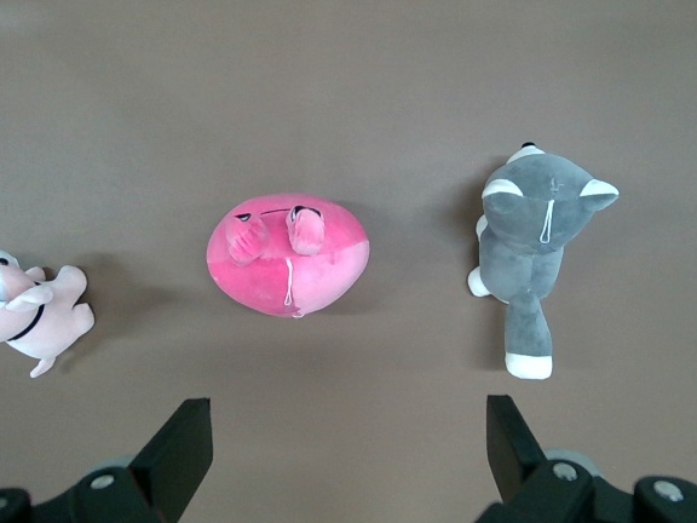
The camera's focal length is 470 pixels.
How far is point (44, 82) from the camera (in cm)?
64.4
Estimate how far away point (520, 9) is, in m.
0.635
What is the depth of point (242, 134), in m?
0.642
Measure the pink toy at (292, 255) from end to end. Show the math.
Actual span ≈ 18.6 cm
Endpoints: (207, 255), (368, 255)
Span in pixels = 368 − 207 = 161 px
